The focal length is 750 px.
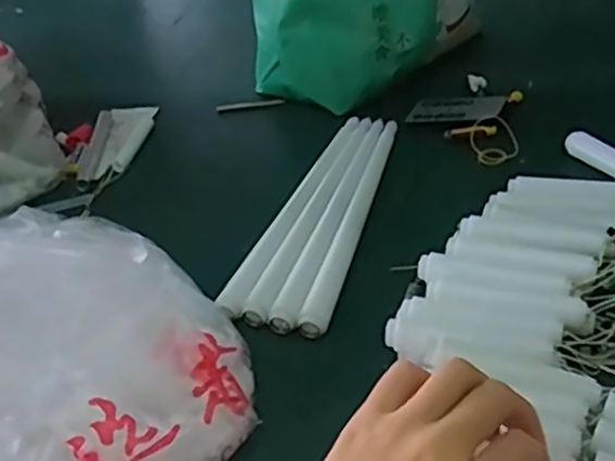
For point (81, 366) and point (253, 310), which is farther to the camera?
point (253, 310)

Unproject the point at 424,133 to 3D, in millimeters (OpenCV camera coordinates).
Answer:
(100, -82, 634)

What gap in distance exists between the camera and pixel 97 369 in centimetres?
43.2

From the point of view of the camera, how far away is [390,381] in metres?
0.325

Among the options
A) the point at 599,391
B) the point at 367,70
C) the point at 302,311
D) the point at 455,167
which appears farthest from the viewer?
the point at 367,70

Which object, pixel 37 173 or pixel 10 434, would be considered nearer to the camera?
pixel 10 434

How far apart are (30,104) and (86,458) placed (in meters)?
0.433

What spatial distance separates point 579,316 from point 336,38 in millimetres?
347

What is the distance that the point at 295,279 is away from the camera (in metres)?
0.501

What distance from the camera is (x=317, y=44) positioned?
66.6 cm

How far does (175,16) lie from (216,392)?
711 mm

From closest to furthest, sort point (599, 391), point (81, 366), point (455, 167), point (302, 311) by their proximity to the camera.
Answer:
1. point (599, 391)
2. point (81, 366)
3. point (302, 311)
4. point (455, 167)

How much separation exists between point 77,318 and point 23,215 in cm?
18.8

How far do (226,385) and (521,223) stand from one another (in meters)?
0.212

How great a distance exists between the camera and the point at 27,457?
39.9 centimetres

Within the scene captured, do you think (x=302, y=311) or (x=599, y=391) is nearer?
(x=599, y=391)

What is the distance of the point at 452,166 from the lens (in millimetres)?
590

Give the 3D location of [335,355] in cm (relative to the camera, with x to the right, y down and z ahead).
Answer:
(1.7, 7.8, 46.4)

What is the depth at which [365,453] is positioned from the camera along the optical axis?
0.975ft

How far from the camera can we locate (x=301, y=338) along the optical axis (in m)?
0.479

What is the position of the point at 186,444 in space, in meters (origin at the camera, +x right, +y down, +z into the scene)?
(-0.064, 0.114, 0.401)

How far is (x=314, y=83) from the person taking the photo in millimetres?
688

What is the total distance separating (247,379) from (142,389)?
6.0cm
